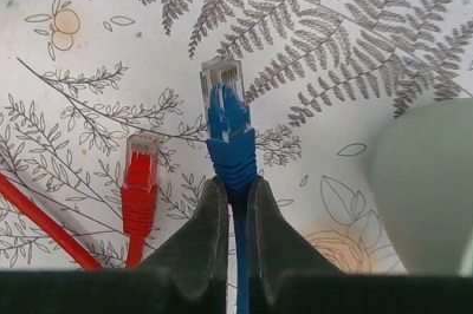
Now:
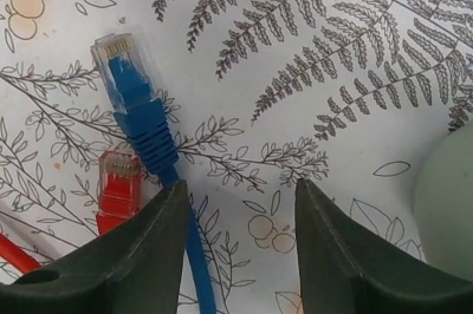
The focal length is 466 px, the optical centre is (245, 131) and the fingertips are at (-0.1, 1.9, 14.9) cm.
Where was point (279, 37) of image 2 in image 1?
[259, 46]
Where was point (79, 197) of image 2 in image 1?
[101, 178]
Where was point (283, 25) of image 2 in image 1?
[261, 36]
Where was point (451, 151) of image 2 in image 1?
[396, 136]
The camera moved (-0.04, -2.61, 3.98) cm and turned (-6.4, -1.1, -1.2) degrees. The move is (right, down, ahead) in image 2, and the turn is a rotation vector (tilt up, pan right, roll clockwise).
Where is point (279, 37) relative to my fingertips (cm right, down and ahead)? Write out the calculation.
In image 1: (259, 46)
Lens distortion: small
Without the rotation = (259, 46) rotated by (6.4, 1.1, 1.2) degrees = (271, -9)
Disparity in y = -9 - 37 = -46 px
Pixels from centre = -9 - 131 = -140 px
Depth = (focal length · move down - pixels from centre · move ahead) / disparity = (466 · (-2.61) - (-140) · 3.98) / (-46) = (-1216.26 - (-557.2)) / (-46) = -659.06 / (-46) = 14.3 cm
Right of the camera = (x - centre x) · depth / focal length = (279 - 245) · 14.3 / 466 = 1.0 cm
Down from the camera = (y - centre y) · depth / focal length = (37 - 131) · 14.3 / 466 = -2.9 cm
From the fingertips = (right, down, depth) - fingertips = (1.0, -2.9, 14.3) - (-0.1, 1.9, 14.9) = (1.1, -4.8, -0.6) cm
Would closing now pinch that exact spot? no
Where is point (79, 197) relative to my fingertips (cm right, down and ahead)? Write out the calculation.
In image 1: (101, 178)
Lens distortion: small
Without the rotation = (101, 178) rotated by (6.4, 1.1, 1.2) degrees = (111, 123)
Disparity in y = 123 - 197 = -74 px
Pixels from centre = 123 - 131 = -8 px
Depth = (focal length · move down - pixels from centre · move ahead) / disparity = (466 · (-2.61) - (-8) · 3.98) / (-74) = (-1216.26 - (-31.84)) / (-74) = -1184.42 / (-74) = 16.0 cm
Right of the camera = (x - centre x) · depth / focal length = (79 - 245) · 16.0 / 466 = -5.7 cm
Down from the camera = (y - centre y) · depth / focal length = (197 - 131) · 16.0 / 466 = 2.3 cm
From the fingertips = (right, down, depth) - fingertips = (-5.7, 2.3, 16.0) - (-0.1, 1.9, 14.9) = (-5.6, 0.4, 1.1) cm
Would closing now pinch that exact spot? no
